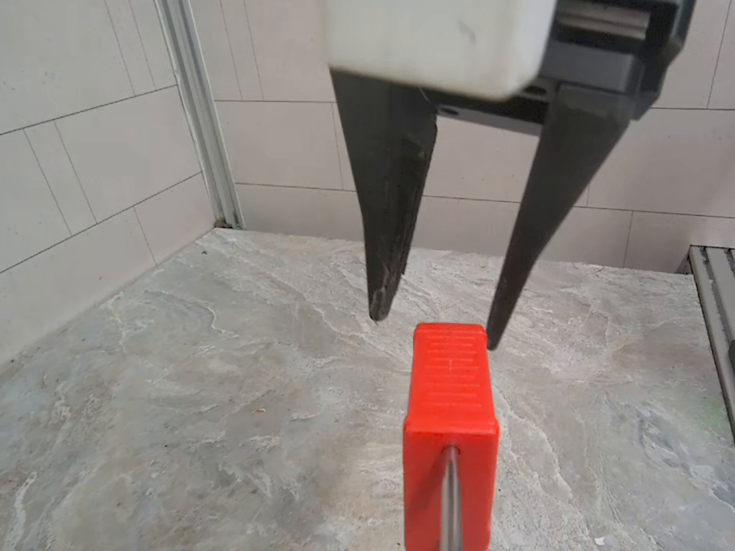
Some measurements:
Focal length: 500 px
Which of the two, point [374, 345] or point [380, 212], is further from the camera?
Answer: Point [374, 345]
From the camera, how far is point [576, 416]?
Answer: 41.0 cm
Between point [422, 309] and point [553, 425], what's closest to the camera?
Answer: Point [553, 425]
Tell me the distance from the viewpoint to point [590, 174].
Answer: 13.2 cm
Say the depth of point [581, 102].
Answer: 12.8 cm
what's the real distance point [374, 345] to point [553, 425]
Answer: 20.6 cm
